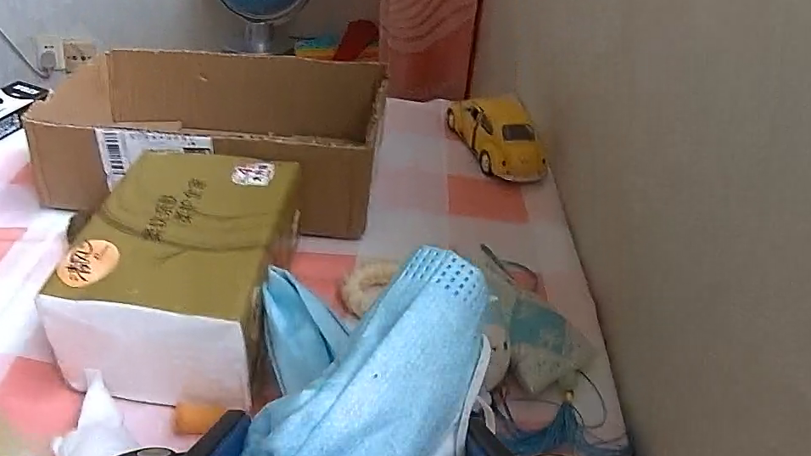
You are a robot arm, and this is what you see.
[request] To set a cup at the far left of the pair in the image, next to which object should it go, the blue face mask at pixel (377, 419) or the yellow toy car at pixel (499, 137)? Answer in JSON.
[reply] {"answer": "the blue face mask"}
[request] Which would a tape measure from the camera show a bigger reading for, the gold tissue pack at pixel (172, 269) or the blue face mask at pixel (377, 419)? Answer in JSON.
[reply] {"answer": "the gold tissue pack"}
[request] If only the left half of the picture were kept, would the part of the white cloth at pixel (97, 430) be cropped out? Answer in JSON.
[reply] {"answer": "no"}
[request] Subtracting the camera distance of the blue face mask at pixel (377, 419) from that of the gold tissue pack at pixel (172, 269), is the result positive or negative? Answer in JSON.
[reply] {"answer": "positive"}
[request] If someone at the camera is told to take the rightmost of the two, which do they pick, the gold tissue pack at pixel (172, 269) or the yellow toy car at pixel (499, 137)? Answer in JSON.
[reply] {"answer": "the yellow toy car"}
[request] Suppose the blue face mask at pixel (377, 419) is dragged straight away from the gold tissue pack at pixel (172, 269). Which way does it move in the camera's view, left or right? Answer in JSON.
[reply] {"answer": "right"}
